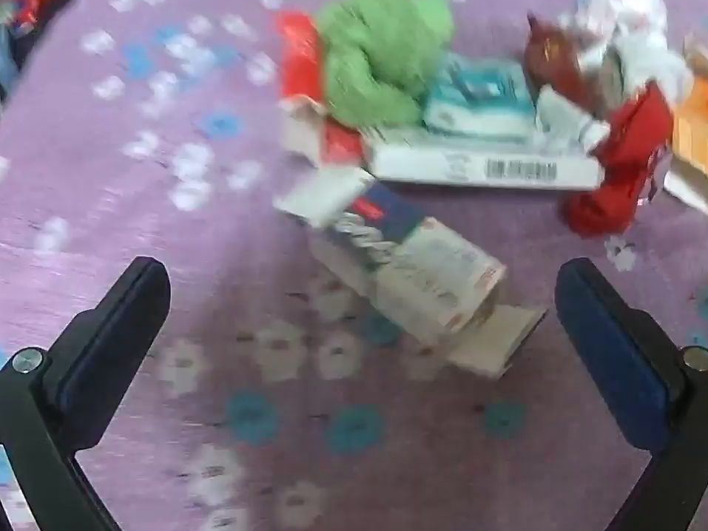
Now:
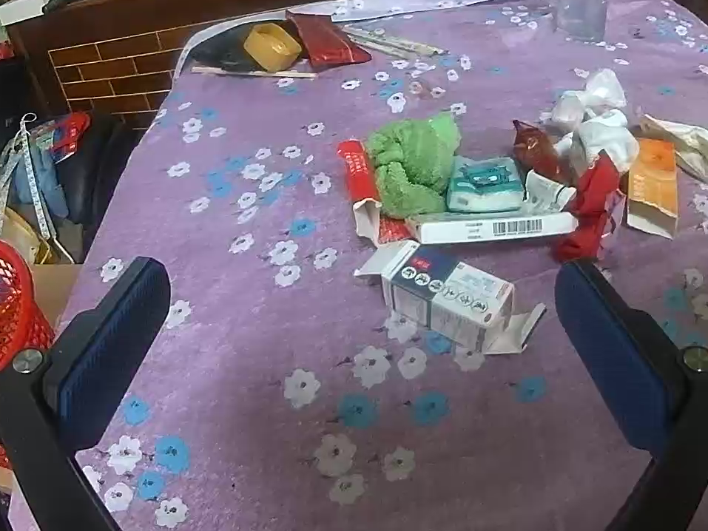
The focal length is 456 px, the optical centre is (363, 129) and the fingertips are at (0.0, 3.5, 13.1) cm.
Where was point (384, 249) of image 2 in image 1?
[325, 175]
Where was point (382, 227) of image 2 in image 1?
[329, 139]
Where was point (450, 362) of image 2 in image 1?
[395, 361]
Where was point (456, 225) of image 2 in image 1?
[430, 157]
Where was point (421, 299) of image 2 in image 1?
[363, 266]
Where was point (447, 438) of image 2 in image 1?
[374, 478]
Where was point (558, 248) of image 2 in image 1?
[574, 209]
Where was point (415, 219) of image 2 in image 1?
[373, 134]
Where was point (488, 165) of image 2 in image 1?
[488, 69]
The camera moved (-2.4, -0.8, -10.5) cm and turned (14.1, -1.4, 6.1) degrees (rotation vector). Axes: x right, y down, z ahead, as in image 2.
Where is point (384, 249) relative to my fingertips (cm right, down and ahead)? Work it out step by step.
Same point in image 1: (325, 175)
Lens distortion: small
With the camera's turn undone = (325, 175) rotated by (-14.1, 1.4, -6.1) degrees = (346, 297)
Disparity in y = 297 − 249 = 48 px
Pixels from centre = 297 − 129 = 168 px
Depth = (focal length × move down − pixels from centre × move ahead) ÷ disparity = (456 × (-0.8) − 168 × (-10.5)) ÷ 48 = (-364.8 − (-1764)) ÷ 48 = 1399.2 ÷ 48 = 29.2 cm
Right of the camera ≈ 1.4 cm
Down from the camera ≈ 7.9 cm
Offset = (right, down, depth) − fingertips = (1.4, 7.9, 29.2) − (0.0, 3.5, 13.1) = (1.4, 4.4, 16.1) cm
Is that point where the fingertips would close? no
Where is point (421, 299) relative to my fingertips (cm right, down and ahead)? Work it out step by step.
Same point in image 1: (363, 266)
Lens distortion: small
With the camera's turn undone = (363, 266) rotated by (-14.1, 1.4, -6.1) degrees = (398, 399)
Disparity in y = 399 − 299 = 100 px
Pixels from centre = 399 − 129 = 270 px
Depth = (focal length × move down − pixels from centre × move ahead) ÷ disparity = (456 × (-0.8) − 270 × (-10.5)) ÷ 100 = (-364.8 − (-2835)) ÷ 100 = 2470.2 ÷ 100 = 24.7 cm
Right of the camera ≈ 3.4 cm
Down from the camera ≈ 9.8 cm
Offset = (right, down, depth) − fingertips = (3.4, 9.8, 24.7) − (0.0, 3.5, 13.1) = (3.4, 6.3, 11.6) cm
Is that point where the fingertips would close? no
